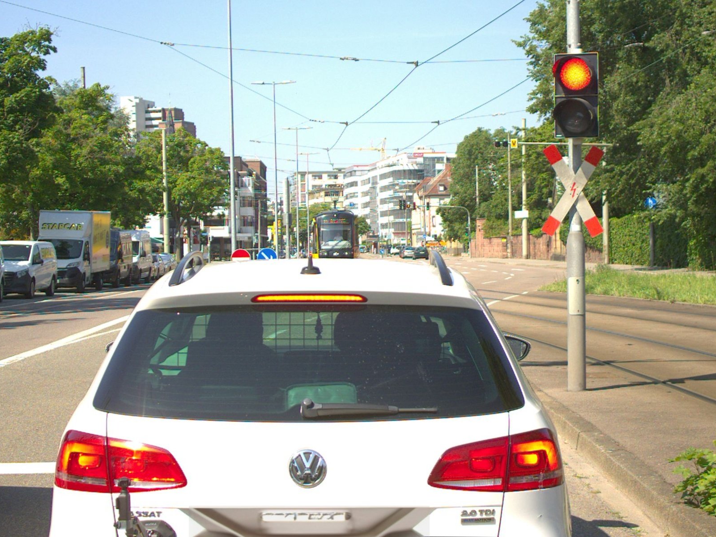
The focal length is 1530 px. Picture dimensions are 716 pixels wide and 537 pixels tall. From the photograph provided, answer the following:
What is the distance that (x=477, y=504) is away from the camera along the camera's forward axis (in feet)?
14.7

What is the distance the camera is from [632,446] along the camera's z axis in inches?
400

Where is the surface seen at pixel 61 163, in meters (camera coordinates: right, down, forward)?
(-12.66, -4.46, 65.39)

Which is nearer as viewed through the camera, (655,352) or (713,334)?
(655,352)

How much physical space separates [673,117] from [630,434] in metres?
42.9

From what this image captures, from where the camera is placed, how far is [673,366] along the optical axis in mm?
16596

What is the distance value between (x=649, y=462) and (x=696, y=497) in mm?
1698

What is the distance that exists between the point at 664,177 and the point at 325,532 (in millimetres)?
56530

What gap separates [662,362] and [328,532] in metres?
13.4

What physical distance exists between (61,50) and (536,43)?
19.5 meters

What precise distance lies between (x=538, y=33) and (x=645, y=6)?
781 cm

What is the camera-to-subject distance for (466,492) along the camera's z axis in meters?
4.45

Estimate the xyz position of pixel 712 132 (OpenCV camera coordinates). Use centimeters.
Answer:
(1204, -460, 5209)

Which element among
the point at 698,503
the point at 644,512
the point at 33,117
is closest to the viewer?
the point at 698,503

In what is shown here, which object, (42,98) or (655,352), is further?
(42,98)

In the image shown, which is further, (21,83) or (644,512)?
(21,83)

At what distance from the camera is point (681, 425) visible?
11.3 m

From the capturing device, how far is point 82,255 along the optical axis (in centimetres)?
5775

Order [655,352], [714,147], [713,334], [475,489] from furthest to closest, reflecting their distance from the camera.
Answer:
[714,147] > [713,334] > [655,352] > [475,489]

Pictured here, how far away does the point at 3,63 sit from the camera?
55.4 m

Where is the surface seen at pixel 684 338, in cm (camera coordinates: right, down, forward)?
(451, 97, 2120)

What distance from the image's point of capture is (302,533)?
4.45m

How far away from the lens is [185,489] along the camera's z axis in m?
4.58
